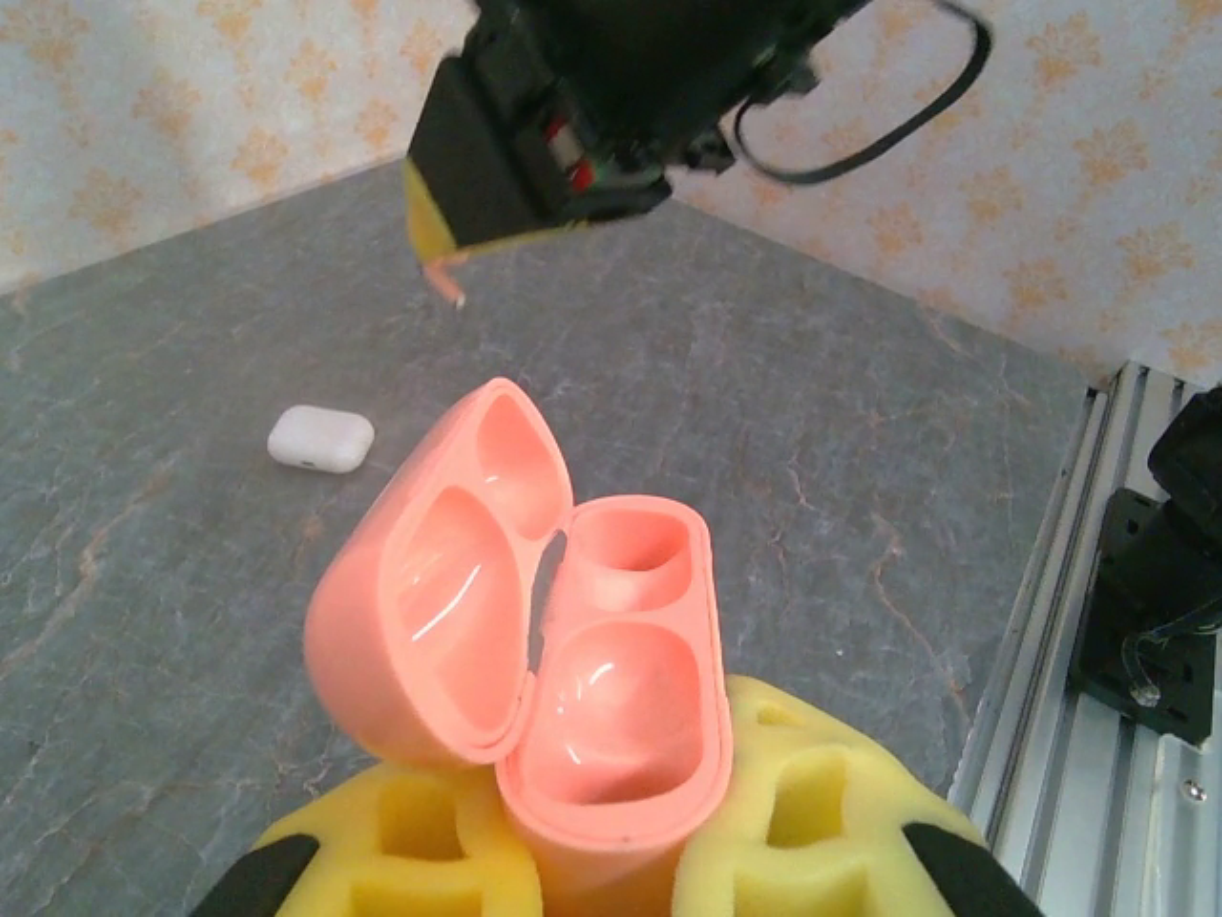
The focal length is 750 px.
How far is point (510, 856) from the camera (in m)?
0.060
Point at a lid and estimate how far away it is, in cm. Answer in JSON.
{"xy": [434, 524], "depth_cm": 7.4}
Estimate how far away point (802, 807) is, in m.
0.071
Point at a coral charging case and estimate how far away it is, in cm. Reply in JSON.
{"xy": [608, 746], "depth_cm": 7.2}
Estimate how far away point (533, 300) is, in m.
0.637
